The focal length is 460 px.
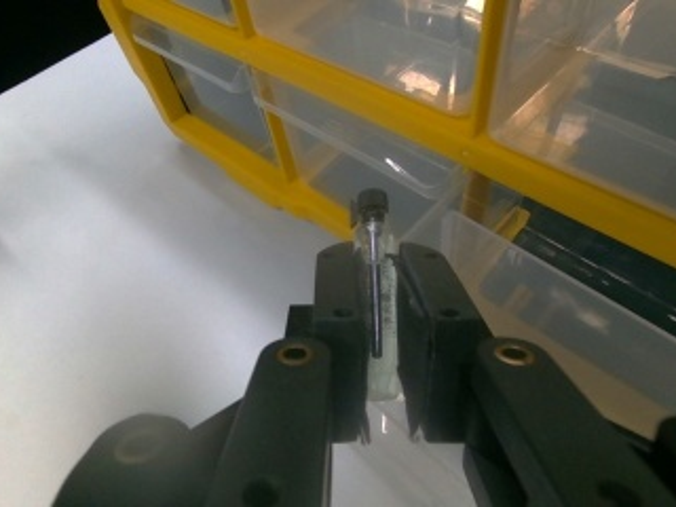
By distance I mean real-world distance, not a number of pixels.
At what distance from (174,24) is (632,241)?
0.236m

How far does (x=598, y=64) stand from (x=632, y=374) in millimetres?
96

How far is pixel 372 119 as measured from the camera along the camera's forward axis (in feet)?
0.587

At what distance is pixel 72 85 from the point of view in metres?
0.436

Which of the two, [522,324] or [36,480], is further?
[36,480]

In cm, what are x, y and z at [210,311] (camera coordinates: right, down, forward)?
(-7.5, 3.4, 26.8)

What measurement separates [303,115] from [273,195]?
8.8cm

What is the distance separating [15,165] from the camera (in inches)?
14.71

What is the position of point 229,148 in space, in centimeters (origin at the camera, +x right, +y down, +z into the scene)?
(-7.5, -7.2, 31.6)

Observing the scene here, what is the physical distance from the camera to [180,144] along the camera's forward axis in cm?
36.3

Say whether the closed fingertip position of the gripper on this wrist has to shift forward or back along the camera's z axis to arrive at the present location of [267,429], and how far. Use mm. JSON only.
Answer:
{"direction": "back", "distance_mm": 58}

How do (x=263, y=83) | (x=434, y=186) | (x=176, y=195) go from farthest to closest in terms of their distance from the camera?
(x=176, y=195)
(x=263, y=83)
(x=434, y=186)

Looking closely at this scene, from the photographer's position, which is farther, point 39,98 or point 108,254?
point 39,98

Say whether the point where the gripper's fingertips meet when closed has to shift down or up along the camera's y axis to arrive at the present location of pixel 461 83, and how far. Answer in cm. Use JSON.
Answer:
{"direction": "up", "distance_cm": 6.1}

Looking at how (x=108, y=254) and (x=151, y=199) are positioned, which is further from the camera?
(x=151, y=199)

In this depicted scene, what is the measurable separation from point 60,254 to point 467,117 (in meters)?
0.283

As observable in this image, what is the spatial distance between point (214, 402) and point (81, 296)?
12.1cm

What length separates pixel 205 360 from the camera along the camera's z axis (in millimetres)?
250

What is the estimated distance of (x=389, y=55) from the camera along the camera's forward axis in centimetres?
16.2

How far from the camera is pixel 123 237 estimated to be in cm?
31.2

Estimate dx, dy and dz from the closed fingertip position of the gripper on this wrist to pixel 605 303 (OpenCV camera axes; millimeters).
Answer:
(71, 8, 23)

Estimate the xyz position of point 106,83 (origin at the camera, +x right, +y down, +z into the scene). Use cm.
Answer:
(-22.0, -16.2, 43.2)

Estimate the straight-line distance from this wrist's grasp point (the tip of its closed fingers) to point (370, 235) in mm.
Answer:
22

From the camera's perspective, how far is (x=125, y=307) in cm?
27.7

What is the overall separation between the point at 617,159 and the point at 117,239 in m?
0.294

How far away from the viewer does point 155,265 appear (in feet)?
0.965

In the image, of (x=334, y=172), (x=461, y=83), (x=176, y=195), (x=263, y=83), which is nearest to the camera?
(x=461, y=83)
